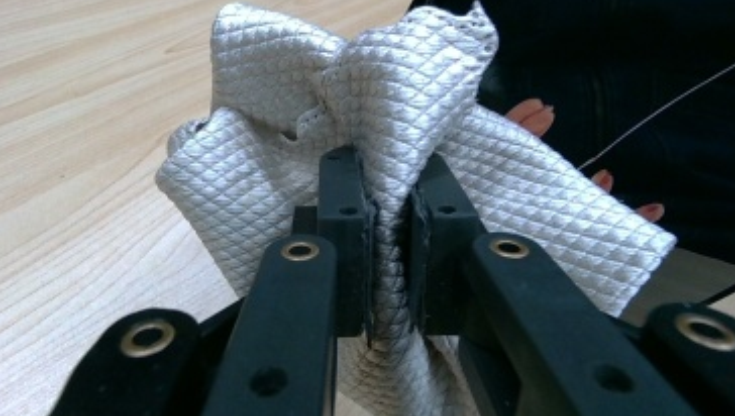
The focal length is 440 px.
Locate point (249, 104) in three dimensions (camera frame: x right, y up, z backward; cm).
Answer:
(-2.9, 2.6, -10.6)

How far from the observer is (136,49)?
0.881 feet

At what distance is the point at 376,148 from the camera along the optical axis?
9.6cm

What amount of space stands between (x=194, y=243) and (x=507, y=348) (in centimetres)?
16.7

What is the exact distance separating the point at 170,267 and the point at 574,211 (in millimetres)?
161

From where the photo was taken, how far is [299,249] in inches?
2.95

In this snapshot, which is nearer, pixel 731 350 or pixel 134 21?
pixel 731 350

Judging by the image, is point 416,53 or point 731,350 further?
point 416,53

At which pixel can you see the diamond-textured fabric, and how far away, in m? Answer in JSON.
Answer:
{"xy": [394, 156], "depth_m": 0.094}

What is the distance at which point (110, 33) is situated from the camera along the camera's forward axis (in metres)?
0.272

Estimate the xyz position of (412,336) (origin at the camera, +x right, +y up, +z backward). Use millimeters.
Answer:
(10, -27, -94)

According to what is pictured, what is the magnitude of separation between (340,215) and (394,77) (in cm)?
3.3

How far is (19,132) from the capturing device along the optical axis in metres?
0.213

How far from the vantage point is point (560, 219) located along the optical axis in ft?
0.333

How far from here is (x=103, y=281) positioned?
0.585 ft

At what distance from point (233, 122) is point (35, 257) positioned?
138 mm

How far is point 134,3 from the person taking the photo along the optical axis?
0.297 m

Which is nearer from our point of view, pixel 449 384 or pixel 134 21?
pixel 449 384
